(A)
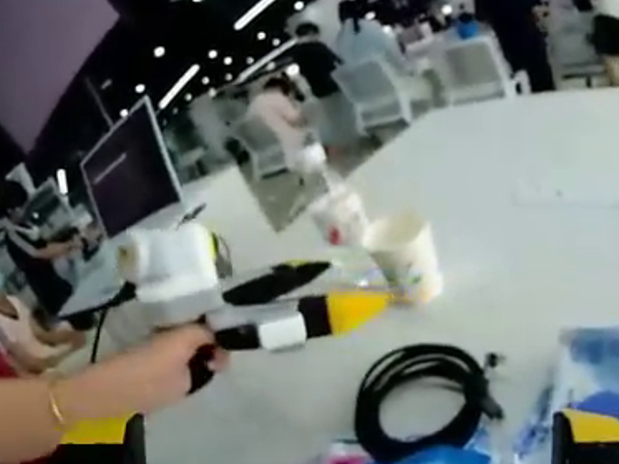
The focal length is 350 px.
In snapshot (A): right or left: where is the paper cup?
right
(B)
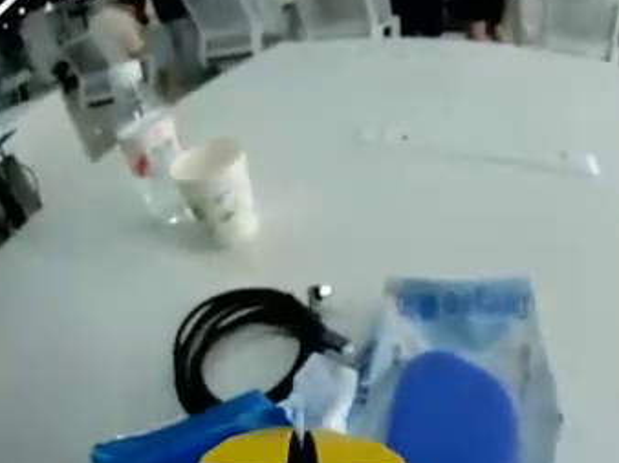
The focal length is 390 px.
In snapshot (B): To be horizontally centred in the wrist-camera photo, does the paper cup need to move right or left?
right
